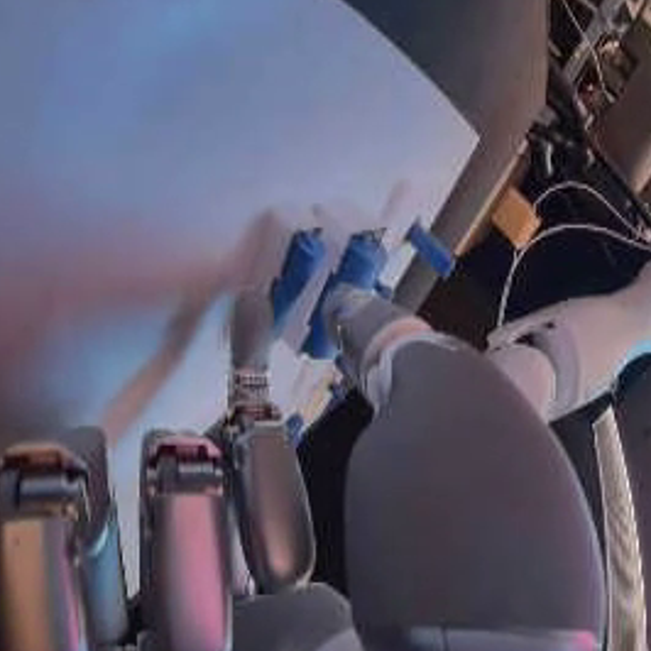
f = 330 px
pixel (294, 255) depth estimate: 123 millimeters.
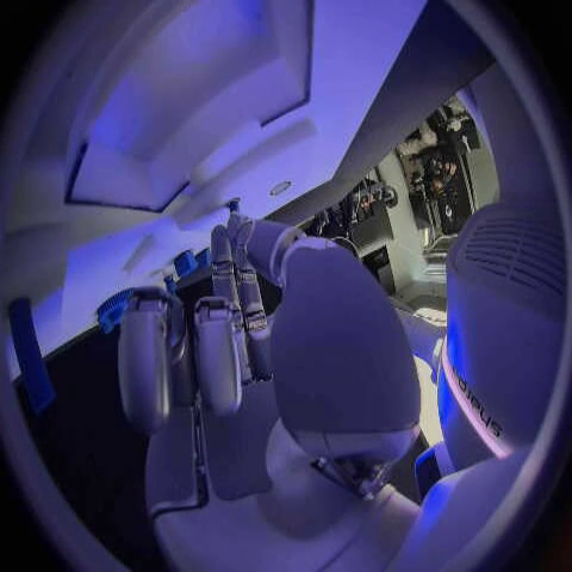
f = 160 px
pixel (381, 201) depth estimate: 1227 millimeters.
